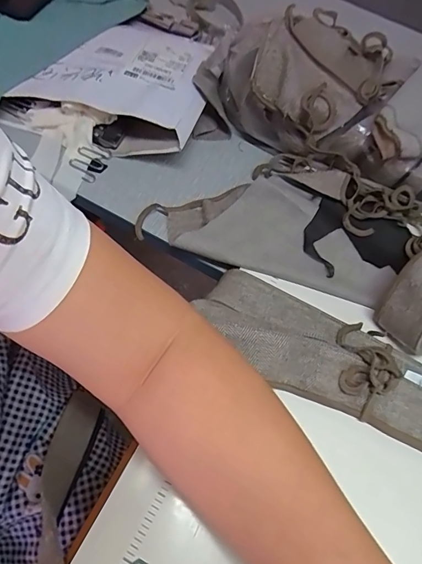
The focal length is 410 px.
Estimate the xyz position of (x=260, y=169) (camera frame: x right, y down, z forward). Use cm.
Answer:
(6.2, -13.9, 51.5)

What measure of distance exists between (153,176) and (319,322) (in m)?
0.26

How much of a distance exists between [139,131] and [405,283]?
0.35m

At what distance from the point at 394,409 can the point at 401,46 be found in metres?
0.72

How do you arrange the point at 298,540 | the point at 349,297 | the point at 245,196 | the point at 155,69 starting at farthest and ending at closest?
the point at 155,69 > the point at 245,196 > the point at 349,297 > the point at 298,540

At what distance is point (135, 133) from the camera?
1.688 ft

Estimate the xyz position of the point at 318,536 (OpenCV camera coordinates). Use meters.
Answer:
(0.052, 0.123, 0.201)

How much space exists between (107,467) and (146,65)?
50.5cm

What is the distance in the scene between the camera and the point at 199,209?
0.49m

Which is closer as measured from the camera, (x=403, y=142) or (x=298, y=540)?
(x=298, y=540)

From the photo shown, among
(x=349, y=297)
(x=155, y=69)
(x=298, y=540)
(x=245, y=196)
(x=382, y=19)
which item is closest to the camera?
(x=298, y=540)

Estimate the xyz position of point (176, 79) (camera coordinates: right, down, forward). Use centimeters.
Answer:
(-4.4, -25.9, 53.0)

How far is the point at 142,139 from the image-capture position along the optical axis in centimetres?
51.4

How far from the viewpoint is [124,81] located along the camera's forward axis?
51.8 cm

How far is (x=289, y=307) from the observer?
41.4 centimetres

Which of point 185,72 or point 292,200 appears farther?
point 185,72

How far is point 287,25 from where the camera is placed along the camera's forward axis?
1.538 feet

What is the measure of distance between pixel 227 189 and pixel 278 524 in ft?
1.25

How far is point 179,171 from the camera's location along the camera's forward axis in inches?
20.29

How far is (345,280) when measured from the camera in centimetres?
43.4

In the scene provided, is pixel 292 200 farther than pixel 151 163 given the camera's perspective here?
No

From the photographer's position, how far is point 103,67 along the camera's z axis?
523 mm

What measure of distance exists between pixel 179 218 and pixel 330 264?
0.578ft
